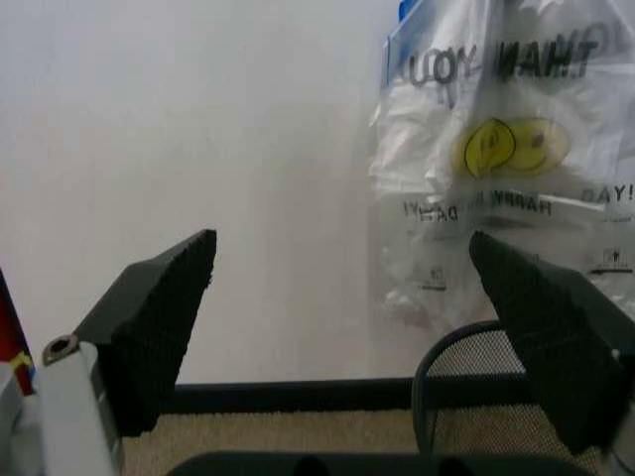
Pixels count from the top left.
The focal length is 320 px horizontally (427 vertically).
How far away from the viewer does the surface at column 63, row 149 sit?
=> 490mm
Depth to the surface at column 506, row 367, please.
=> 580mm
Find the depth of the surface at column 33, row 304.
=> 567mm
Is the surface at column 52, row 264 more than 290mm from where the picture was taken?
=> yep
Not the pixel distance, the real one: how far is the surface at column 52, row 264 from the surface at column 348, row 190?
=> 511mm
